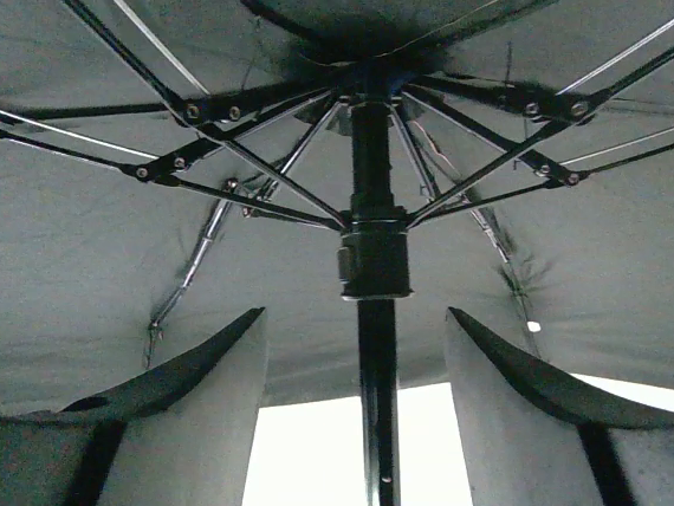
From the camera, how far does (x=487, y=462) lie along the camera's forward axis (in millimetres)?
103

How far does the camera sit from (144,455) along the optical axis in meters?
0.066

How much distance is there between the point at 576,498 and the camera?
0.202 feet

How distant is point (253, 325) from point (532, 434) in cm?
7.8

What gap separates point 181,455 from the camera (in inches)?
3.09

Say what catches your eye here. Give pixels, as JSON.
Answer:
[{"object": "runner", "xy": [374, 259]}]

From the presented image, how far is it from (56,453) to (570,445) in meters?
0.064

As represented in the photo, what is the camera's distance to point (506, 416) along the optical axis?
3.50 inches

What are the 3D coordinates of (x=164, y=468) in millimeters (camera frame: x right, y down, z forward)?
(-27, 34, 72)

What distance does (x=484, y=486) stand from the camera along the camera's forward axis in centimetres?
10.5

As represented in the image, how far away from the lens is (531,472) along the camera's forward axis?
0.076 meters

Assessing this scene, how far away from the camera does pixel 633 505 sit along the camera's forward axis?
50 millimetres

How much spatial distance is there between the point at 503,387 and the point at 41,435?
0.078 metres

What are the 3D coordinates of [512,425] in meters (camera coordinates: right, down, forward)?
(0.034, 0.033, 0.086)
